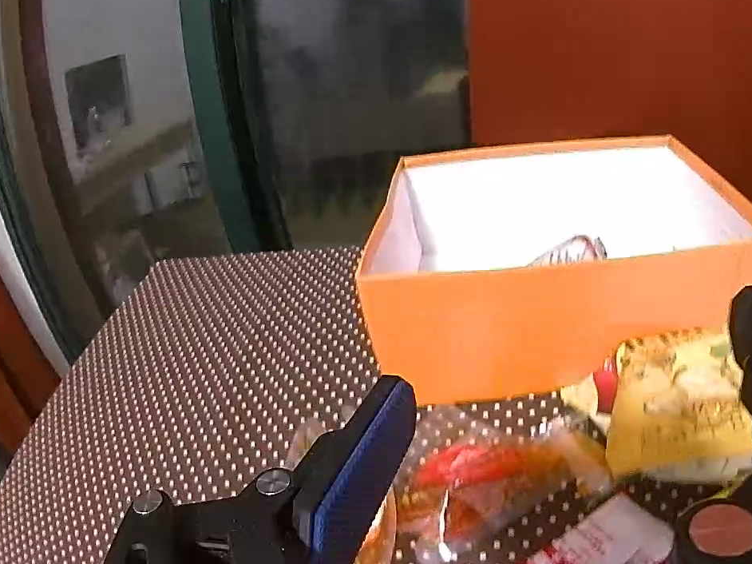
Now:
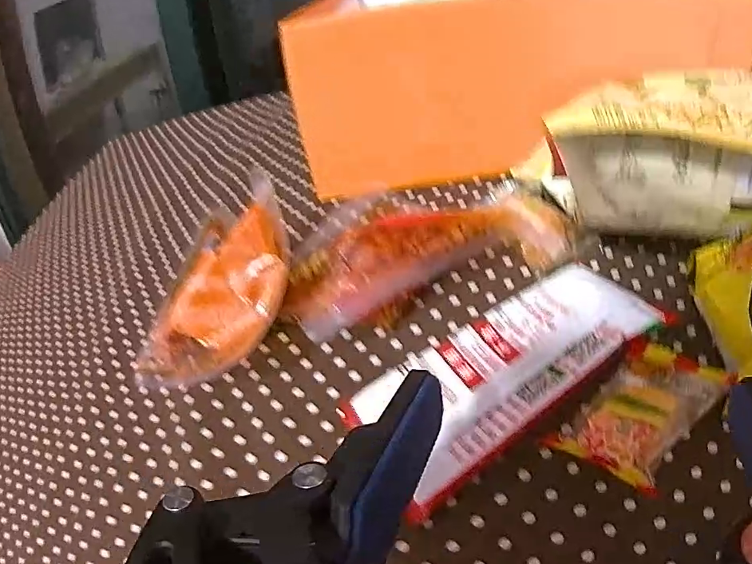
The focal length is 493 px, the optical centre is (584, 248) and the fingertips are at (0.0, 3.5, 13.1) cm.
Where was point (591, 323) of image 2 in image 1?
[631, 551]
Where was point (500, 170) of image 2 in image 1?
[552, 389]
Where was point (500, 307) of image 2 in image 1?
[562, 536]
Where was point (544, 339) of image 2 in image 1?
[597, 562]
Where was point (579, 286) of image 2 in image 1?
[622, 518]
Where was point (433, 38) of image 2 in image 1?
[497, 299]
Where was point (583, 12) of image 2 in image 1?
[627, 278]
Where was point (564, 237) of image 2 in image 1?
[609, 473]
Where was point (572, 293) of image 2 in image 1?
[616, 525]
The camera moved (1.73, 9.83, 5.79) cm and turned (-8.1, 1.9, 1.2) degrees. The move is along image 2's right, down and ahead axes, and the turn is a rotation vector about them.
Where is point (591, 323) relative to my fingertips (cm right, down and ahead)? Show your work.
Same point in image 1: (631, 551)
Lens distortion: too large to triangulate
Depth by eye ≈ 19.0 cm
Right of the camera = (x - centre x) · depth / focal length = (591 - 584) · 19.0 / 493 = 0.3 cm
Down from the camera = (y - centre y) · depth / focal length = (323 - 248) · 19.0 / 493 = 2.9 cm
Offset = (right, down, depth) - fingertips = (0.3, 2.9, 19.0) - (0.0, 3.5, 13.1) = (0.3, -0.6, 5.9) cm
If I closed now, would that point be between the fingertips? no
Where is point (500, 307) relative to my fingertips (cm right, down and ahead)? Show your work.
Same point in image 1: (562, 536)
Lens distortion: too large to triangulate
Depth by eye ≈ 19.9 cm
Right of the camera = (x - centre x) · depth / focal length = (500 - 584) · 19.9 / 493 = -3.4 cm
Down from the camera = (y - centre y) · depth / focal length = (307 - 248) · 19.9 / 493 = 2.4 cm
Offset = (right, down, depth) - fingertips = (-3.4, 2.4, 19.9) - (0.0, 3.5, 13.1) = (-3.4, -1.1, 6.8) cm
If I closed now, would that point be between the fingertips? no
